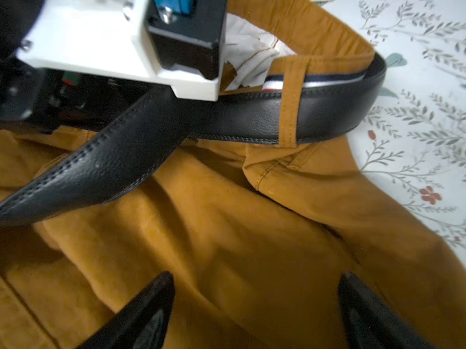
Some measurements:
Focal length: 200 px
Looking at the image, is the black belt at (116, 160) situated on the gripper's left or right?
left
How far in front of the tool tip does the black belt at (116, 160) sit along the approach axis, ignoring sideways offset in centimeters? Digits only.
1.7
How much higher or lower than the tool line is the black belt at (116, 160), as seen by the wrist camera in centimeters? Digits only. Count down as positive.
-5.3
